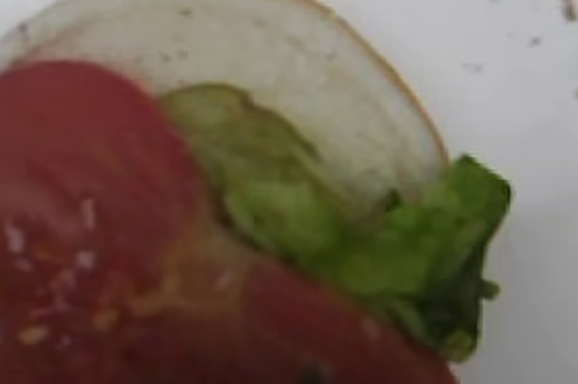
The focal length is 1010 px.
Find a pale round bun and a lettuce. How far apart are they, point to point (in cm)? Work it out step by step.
Pale round bun: at (174, 32), depth ≈ 15.2 cm
Lettuce: at (403, 254), depth ≈ 14.4 cm
Difference in the image plane ≈ 4.7 cm
Depth difference = 15.2 - 14.4 = 0.8 cm
Distance = √(difference in the image plane² + depth difference²) = √(4.7² + 0.8²) = 4.8 cm
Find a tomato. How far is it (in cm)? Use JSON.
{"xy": [73, 296], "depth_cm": 14.5}
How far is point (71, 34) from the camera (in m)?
0.152
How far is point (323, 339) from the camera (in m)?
0.145
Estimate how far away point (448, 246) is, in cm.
14.4
